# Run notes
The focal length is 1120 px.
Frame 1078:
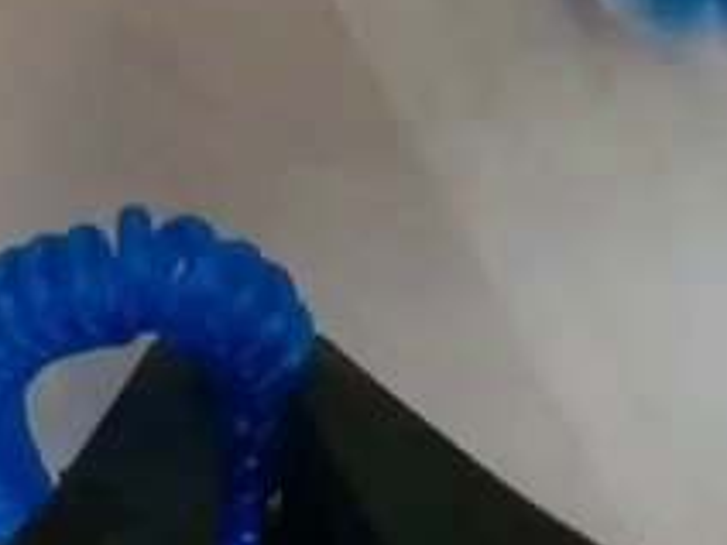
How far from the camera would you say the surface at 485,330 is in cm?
~12.7 cm

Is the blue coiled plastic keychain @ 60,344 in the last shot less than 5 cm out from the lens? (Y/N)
N

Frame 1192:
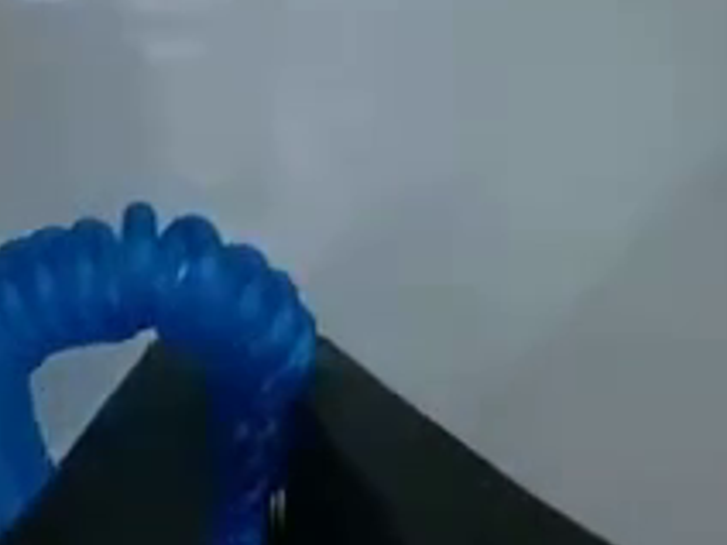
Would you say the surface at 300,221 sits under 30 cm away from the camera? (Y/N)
Y

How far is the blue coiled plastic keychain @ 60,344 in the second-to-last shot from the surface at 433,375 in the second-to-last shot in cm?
~4.9 cm

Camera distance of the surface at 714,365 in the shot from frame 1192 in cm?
~15.8 cm

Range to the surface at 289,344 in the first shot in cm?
~9.3 cm

